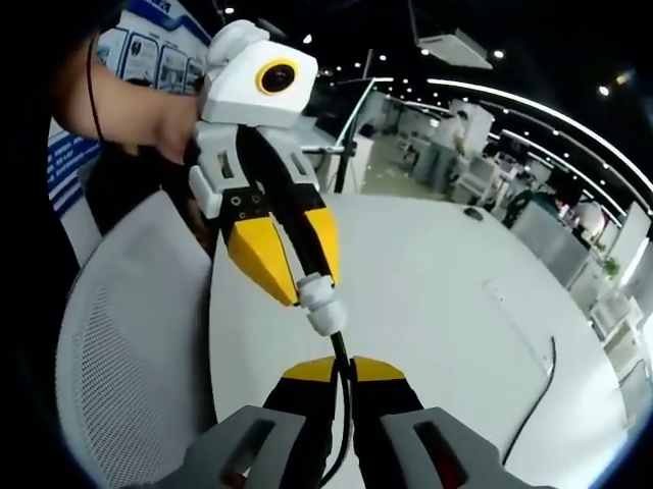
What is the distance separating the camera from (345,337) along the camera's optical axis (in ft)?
0.95

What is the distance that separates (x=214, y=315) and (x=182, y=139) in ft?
0.79

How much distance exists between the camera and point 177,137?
12.0cm

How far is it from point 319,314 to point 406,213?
0.62 meters

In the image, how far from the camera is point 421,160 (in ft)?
11.10

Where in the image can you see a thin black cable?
(343,367)

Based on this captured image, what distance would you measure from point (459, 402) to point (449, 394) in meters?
0.02

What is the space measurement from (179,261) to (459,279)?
0.56 metres

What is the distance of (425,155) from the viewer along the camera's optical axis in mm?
3276

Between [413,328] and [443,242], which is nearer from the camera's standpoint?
[413,328]

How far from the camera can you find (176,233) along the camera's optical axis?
0.27m

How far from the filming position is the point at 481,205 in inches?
95.82

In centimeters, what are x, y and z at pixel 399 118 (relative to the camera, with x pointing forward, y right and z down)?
(463.0, 163.9, -350.6)

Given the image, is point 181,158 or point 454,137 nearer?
point 181,158

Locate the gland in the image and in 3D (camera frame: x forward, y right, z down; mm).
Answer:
(319,305), at (106, -8, 26)

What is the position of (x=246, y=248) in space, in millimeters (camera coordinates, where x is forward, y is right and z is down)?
(98, -43, -3)

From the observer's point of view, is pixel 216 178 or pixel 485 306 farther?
pixel 485 306

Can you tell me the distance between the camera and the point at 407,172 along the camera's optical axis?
393.1 centimetres

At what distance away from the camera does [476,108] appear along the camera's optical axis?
3.19 m
